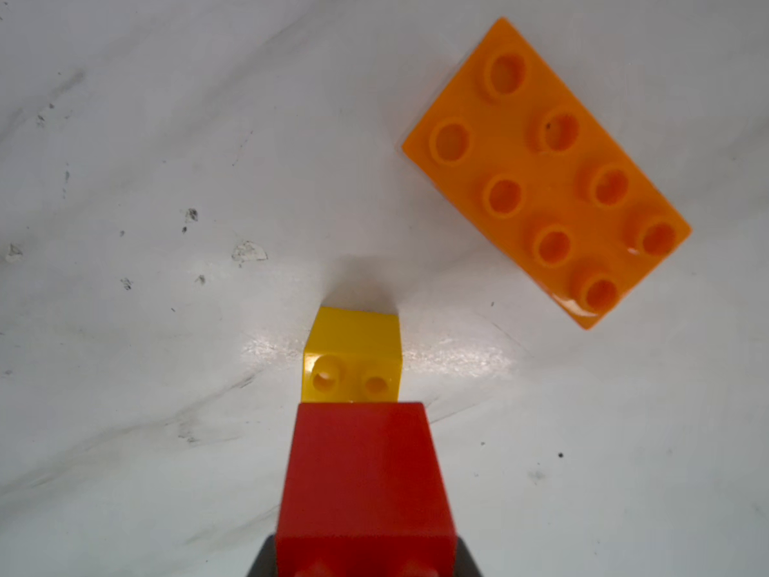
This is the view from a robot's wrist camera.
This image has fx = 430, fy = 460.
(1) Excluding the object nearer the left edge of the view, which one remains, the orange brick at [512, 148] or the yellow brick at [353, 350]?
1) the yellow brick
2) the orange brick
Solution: 2
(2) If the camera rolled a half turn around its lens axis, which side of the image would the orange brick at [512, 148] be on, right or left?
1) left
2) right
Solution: 1
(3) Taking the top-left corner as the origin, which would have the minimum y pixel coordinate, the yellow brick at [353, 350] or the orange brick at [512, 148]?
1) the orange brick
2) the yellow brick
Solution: 1
